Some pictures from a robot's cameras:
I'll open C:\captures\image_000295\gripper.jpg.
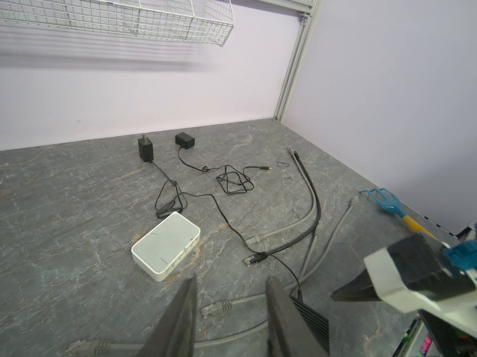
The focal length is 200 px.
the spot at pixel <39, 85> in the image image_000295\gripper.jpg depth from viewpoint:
443 mm
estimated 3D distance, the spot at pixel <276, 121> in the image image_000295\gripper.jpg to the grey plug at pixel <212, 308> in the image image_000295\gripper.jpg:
784 mm
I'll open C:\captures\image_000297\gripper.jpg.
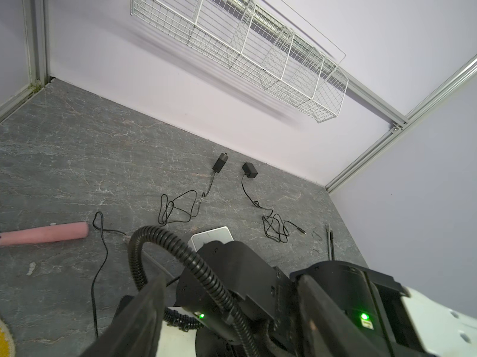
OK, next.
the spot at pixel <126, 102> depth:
614 mm
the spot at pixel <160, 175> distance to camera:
511 mm
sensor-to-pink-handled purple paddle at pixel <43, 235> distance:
285 mm
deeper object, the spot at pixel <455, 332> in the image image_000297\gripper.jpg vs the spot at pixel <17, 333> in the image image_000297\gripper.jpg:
the spot at pixel <17, 333> in the image image_000297\gripper.jpg
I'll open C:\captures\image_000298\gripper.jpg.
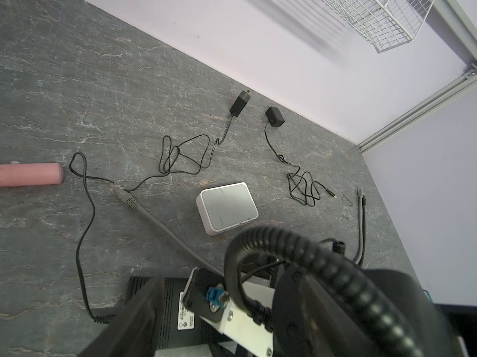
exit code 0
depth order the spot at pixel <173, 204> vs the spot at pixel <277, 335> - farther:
the spot at pixel <173, 204>
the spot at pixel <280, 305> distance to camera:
123 mm
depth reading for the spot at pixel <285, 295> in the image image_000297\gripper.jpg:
178 mm
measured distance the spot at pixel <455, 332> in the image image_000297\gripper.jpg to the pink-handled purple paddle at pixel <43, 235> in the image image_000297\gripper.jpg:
470 mm
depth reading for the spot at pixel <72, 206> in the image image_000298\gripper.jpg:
246 mm
